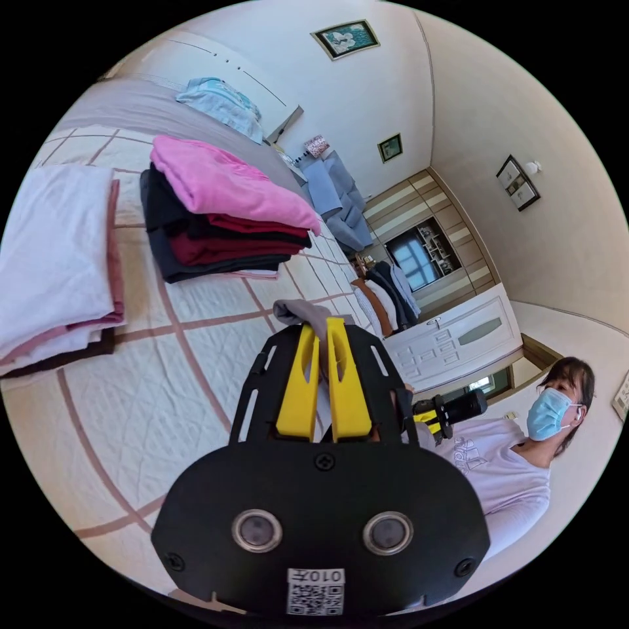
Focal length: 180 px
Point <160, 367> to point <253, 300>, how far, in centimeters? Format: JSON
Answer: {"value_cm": 24.2}
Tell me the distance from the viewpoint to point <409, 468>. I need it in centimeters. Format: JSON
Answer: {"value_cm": 4.2}
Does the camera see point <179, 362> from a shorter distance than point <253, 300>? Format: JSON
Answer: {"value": true}
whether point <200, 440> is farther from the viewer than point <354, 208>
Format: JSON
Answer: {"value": false}
